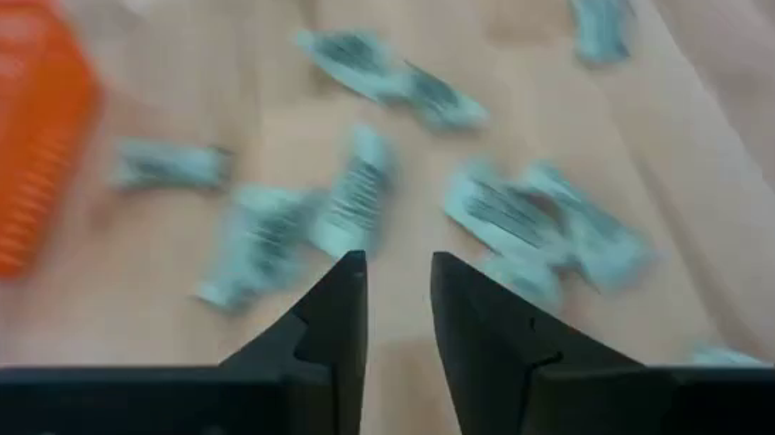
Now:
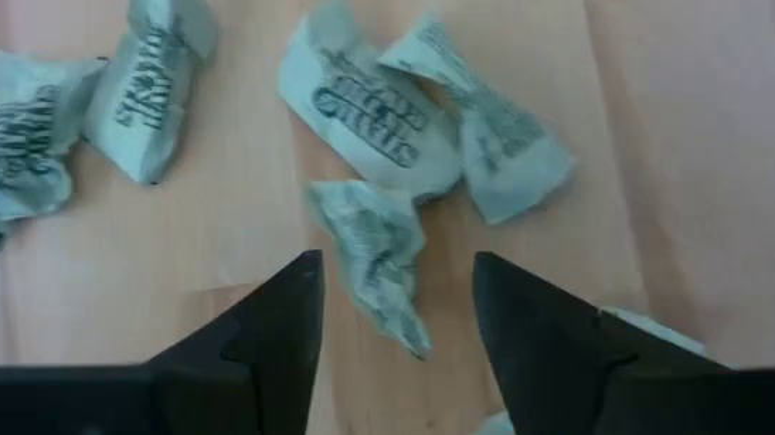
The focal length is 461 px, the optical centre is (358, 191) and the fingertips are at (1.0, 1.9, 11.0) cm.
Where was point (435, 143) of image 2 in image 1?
[554, 236]
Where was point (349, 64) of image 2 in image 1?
[490, 188]
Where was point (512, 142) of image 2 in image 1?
[609, 234]
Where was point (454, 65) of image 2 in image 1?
[565, 187]
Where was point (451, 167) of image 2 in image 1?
[566, 250]
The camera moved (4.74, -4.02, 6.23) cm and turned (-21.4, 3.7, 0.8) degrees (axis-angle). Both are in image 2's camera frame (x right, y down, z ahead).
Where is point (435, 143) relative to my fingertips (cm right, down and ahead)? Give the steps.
Match in image 1: (554, 236)
Lens distortion: small
With the camera's turn undone = (554, 236) rotated by (21.4, -3.7, -0.8) degrees = (525, 59)
Shift in x = 525 - 435 = 90 px
Pixels from centre = 525 - 358 = 167 px
Depth = (focal length * move right - pixels from centre * move ahead) / shift = (461 * 4.74 - 167 * 6.23) / 90 = (2185.14 - 1040.41) / 90 = 1144.73 / 90 = 12.7 cm
Right of the camera = (x - centre x) * depth / focal length = (435 - 358) * 12.7 / 461 = 2.1 cm
Down from the camera = (y - centre y) * depth / focal length = (143 - 191) * 12.7 / 461 = -1.3 cm
From the fingertips = (right, down, depth) - fingertips = (2.1, -1.3, 12.7) - (1.0, 1.9, 11.0) = (1.1, -3.2, 1.7) cm
Is that point where the fingertips would close? no
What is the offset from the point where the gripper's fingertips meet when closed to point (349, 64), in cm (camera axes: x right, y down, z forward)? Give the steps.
Match in image 1: (490, 188)
Lens distortion: small
With the camera's turn undone = (490, 188) rotated by (21.4, -3.7, -0.8) degrees = (465, 7)
Shift in x = 465 - 349 = 116 px
Pixels from centre = 465 - 358 = 107 px
Depth = (focal length * move right - pixels from centre * move ahead) / shift = (461 * 4.74 - 107 * 6.23) / 116 = (2185.14 - 666.61) / 116 = 1518.53 / 116 = 13.1 cm
Right of the camera = (x - centre x) * depth / focal length = (349 - 358) * 13.1 / 461 = -0.3 cm
Down from the camera = (y - centre y) * depth / focal length = (64 - 191) * 13.1 / 461 = -3.6 cm
From the fingertips = (right, down, depth) - fingertips = (-0.3, -3.6, 13.1) - (1.0, 1.9, 11.0) = (-1.3, -5.5, 2.1) cm
Is that point where the fingertips would close? no
